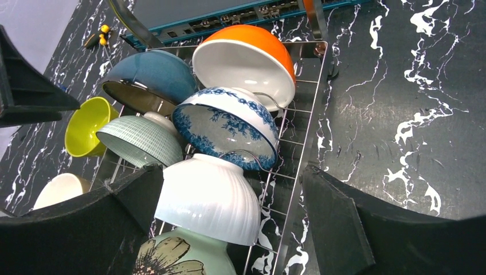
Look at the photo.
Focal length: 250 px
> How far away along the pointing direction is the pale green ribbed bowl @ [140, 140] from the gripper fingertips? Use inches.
Along the gripper's pointing direction, the pale green ribbed bowl @ [140, 140] lies ahead of the fingertips by 3.7 in.
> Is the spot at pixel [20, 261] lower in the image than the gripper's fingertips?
Yes.
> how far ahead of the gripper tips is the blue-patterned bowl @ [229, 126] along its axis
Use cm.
The approach depth from the fingertips to the blue-patterned bowl @ [229, 126] is about 12.9 cm.
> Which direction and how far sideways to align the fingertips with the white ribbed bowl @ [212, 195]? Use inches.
Measured left/right from the fingertips, the white ribbed bowl @ [212, 195] sits 0.7 in left.
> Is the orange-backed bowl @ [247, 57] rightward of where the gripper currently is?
yes
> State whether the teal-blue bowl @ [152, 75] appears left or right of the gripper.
With respect to the fingers, the teal-blue bowl @ [152, 75] is located on the left.
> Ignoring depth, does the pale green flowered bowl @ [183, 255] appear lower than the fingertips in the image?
Yes.
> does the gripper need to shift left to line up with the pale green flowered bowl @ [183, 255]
yes
